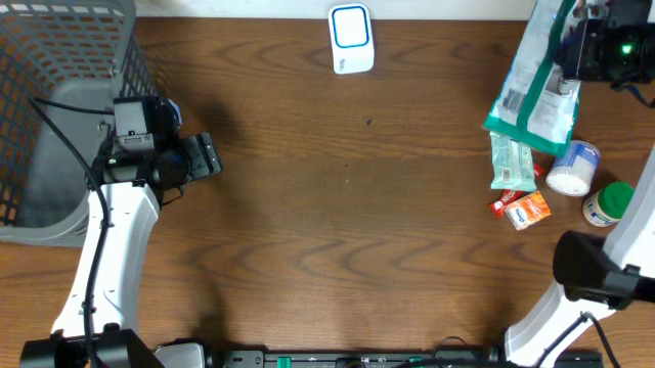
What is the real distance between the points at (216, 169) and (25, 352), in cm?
38.9
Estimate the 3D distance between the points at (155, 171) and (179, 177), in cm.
13.0
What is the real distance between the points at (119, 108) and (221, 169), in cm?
19.1
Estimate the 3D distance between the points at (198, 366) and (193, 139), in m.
0.331
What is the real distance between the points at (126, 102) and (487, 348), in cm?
63.3
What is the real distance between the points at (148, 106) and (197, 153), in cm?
12.4
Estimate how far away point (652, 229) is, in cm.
42.1
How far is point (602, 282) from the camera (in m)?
0.438
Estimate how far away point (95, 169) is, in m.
0.540
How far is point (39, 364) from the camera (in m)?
0.391
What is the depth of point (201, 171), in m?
0.719
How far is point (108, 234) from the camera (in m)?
0.478
